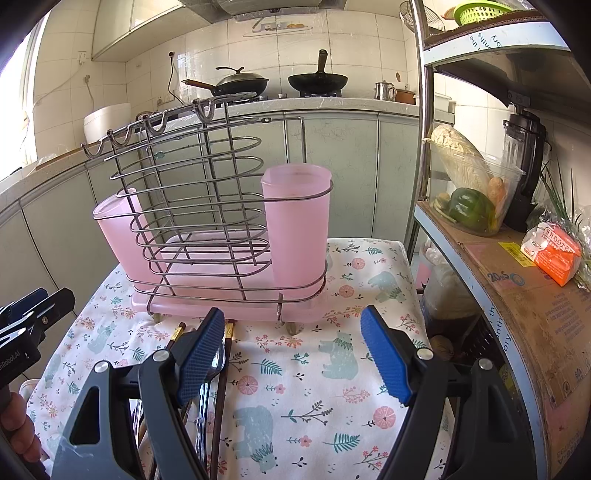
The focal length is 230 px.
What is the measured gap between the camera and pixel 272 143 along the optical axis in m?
0.884

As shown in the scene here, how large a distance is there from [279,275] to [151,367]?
0.167 metres

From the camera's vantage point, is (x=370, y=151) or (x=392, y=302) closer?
(x=392, y=302)

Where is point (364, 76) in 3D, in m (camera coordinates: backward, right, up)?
(-1.080, 0.450, 1.117)

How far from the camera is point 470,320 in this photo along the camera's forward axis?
1.620 feet

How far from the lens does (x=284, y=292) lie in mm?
239

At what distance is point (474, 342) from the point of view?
0.463 metres

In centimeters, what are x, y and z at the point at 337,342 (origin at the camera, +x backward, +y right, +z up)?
(-23.3, 4.7, -10.0)

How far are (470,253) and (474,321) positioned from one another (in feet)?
1.177

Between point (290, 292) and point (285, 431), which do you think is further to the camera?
point (290, 292)

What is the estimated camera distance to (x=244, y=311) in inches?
9.40

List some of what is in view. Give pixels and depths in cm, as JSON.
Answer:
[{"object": "metal shelf", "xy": [480, 259], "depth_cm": 28.4}, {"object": "floral cloth", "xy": [313, 369], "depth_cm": 20.8}, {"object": "chopsticks", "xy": [222, 390], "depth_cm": 18.6}]

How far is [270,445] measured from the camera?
139mm

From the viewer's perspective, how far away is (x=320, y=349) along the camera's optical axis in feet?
0.748

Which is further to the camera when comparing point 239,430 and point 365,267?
point 365,267

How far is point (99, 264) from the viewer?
0.702 m

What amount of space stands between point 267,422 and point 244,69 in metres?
1.659

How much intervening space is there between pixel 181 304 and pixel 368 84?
1548mm
